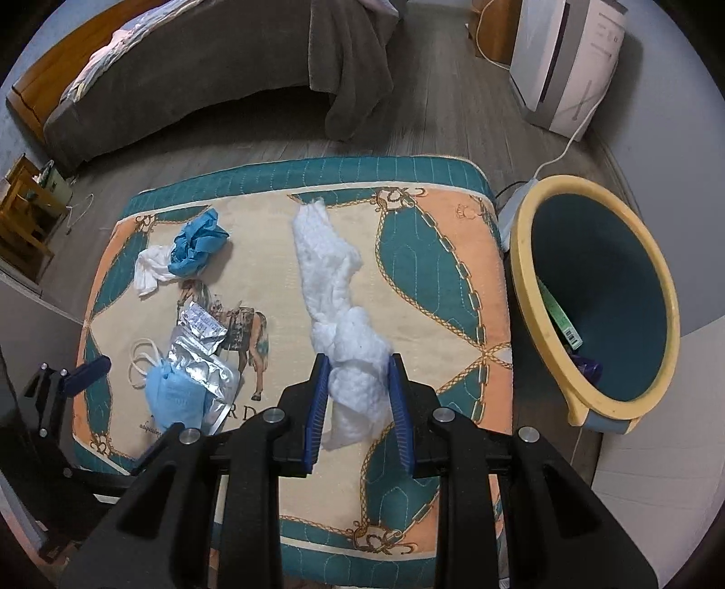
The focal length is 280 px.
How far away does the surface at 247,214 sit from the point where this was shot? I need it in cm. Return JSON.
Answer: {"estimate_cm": 26.9}
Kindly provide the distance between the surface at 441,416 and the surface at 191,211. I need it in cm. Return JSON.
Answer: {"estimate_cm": 33.3}
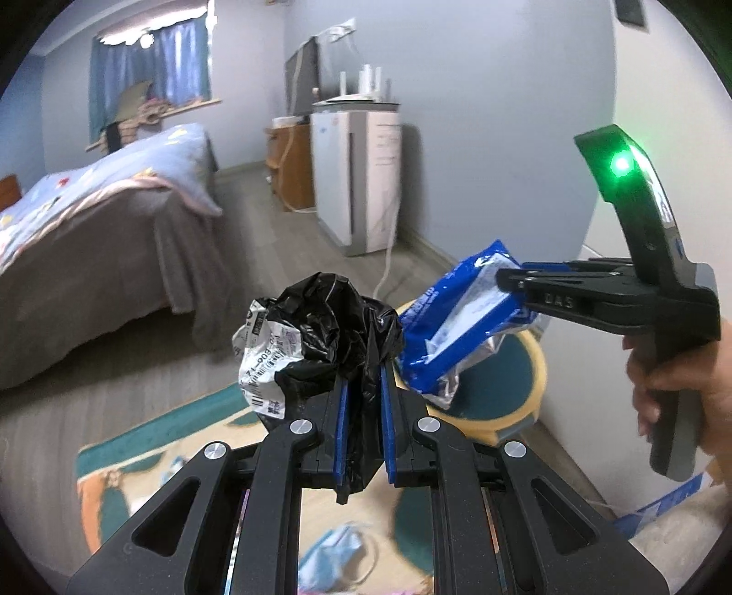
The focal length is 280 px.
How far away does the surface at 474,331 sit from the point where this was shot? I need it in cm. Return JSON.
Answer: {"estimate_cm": 20.9}
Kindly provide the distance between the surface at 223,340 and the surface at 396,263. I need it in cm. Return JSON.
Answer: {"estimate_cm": 67.7}
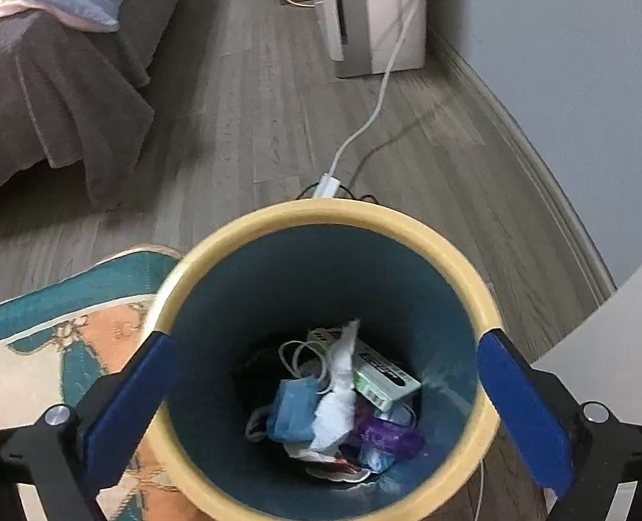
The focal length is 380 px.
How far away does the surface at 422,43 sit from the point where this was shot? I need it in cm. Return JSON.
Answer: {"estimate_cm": 77.1}
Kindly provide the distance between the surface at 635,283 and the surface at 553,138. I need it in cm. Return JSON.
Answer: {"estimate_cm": 38.2}
